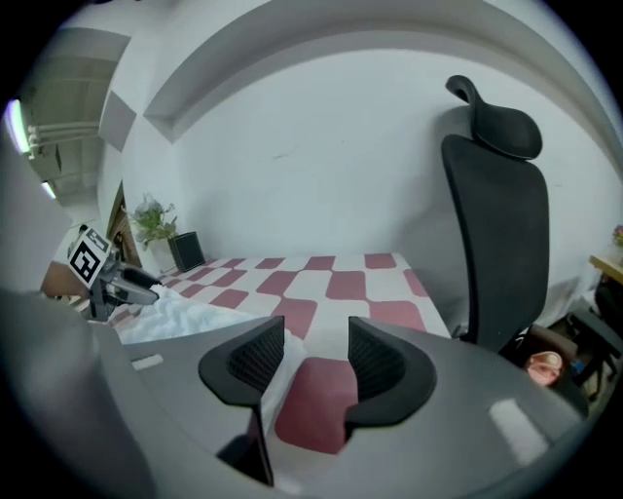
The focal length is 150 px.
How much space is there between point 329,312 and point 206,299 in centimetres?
24.8

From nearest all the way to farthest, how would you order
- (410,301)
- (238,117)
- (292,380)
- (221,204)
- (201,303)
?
(292,380)
(410,301)
(201,303)
(238,117)
(221,204)

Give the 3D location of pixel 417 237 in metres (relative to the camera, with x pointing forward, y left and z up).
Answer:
(0.346, -0.279, 0.022)

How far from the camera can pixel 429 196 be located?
0.303m

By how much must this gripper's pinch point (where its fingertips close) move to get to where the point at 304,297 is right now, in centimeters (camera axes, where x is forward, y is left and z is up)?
(12.6, 0.8, -3.3)

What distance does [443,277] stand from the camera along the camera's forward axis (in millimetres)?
352

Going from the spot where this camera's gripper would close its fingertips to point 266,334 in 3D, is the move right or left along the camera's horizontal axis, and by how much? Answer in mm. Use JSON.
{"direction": "left", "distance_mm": 24}

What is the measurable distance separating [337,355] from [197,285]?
37.2cm

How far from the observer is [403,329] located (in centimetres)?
7.5

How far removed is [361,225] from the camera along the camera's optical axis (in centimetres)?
37.8

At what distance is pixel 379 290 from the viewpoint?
0.216 meters

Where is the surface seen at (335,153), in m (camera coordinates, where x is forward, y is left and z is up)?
(0.334, -0.056, 0.233)

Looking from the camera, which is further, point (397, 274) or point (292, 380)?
point (397, 274)

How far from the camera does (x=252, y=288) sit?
0.906 feet

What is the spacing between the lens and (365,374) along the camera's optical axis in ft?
0.264

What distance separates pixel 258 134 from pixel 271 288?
1.422ft

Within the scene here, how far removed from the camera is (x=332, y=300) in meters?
0.215

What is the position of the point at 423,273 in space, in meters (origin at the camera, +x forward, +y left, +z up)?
(0.367, -0.325, -0.082)

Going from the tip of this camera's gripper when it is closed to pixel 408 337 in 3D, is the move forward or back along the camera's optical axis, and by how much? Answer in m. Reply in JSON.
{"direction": "back", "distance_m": 0.041}

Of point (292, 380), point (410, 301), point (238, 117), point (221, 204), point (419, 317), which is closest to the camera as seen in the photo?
point (292, 380)

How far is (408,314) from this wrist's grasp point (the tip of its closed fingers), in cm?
14.4

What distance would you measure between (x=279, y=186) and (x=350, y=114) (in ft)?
0.892

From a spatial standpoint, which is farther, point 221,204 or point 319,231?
point 221,204

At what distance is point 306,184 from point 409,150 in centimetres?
28.0

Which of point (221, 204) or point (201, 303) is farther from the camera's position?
point (221, 204)

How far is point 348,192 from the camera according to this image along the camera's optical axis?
359mm

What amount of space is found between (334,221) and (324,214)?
0.033 meters
